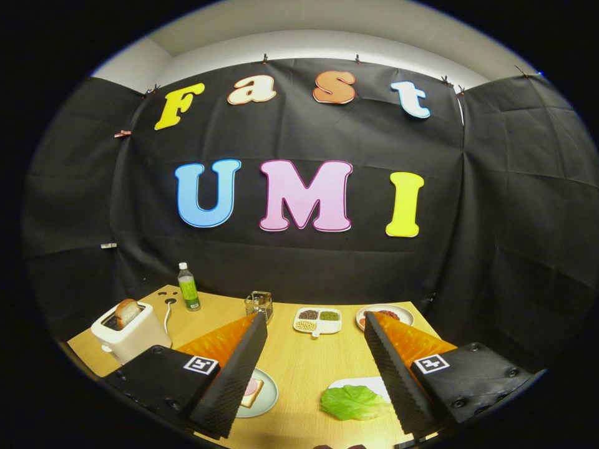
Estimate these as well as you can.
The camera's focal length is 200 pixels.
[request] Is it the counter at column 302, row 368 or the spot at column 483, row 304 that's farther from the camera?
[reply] the spot at column 483, row 304
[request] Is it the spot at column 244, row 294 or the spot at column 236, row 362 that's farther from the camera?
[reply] the spot at column 244, row 294
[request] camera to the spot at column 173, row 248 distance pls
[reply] 83.3 centimeters
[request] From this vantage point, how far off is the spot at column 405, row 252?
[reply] 80.2 centimeters
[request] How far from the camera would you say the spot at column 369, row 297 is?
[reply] 82.0 centimeters
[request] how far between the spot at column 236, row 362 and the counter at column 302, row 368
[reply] 45.8 centimeters
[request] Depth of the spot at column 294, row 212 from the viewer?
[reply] 79.3 centimeters
